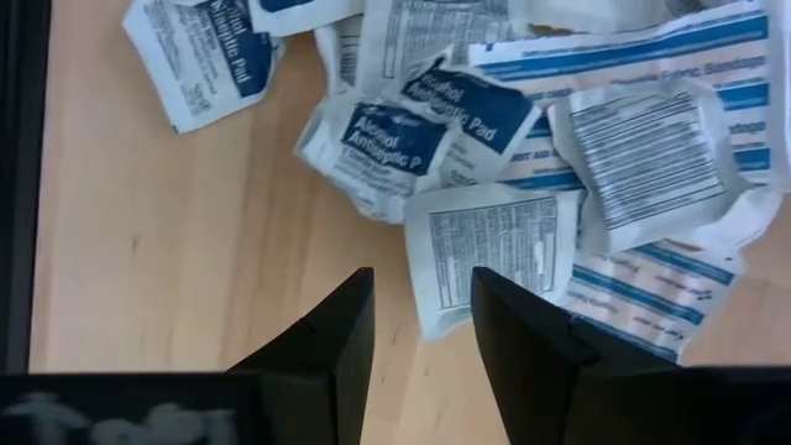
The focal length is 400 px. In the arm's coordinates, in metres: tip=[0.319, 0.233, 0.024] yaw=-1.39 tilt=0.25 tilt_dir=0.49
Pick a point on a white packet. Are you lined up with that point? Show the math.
White packet: at (487, 252)
Going straight down, the gripper lands at: (432, 274)
Gap right in the image ≈ 0.016 m
Gap up in the image ≈ 0.006 m
Image right, in the arm's axes = (cos(yaw), sin(yaw)) = (cos(-1.39), sin(-1.39)) = (0.180, -0.984)
Image up, in the arm's axes = (-sin(yaw), cos(yaw)) = (0.984, 0.180)
Move = gap right × image right + gap up × image up = 0.016 × (0.180, -0.984) + 0.006 × (0.984, 0.180) = (0.009, -0.015) m
Goal = tip + move = (0.319, 0.233) + (0.009, -0.015) = (0.328, 0.218) m
Length of the move = √(0.009² + (-0.015)²) = 0.017 m
Lined up (within 0.02 m)? 0.017 < 0.02, so yes
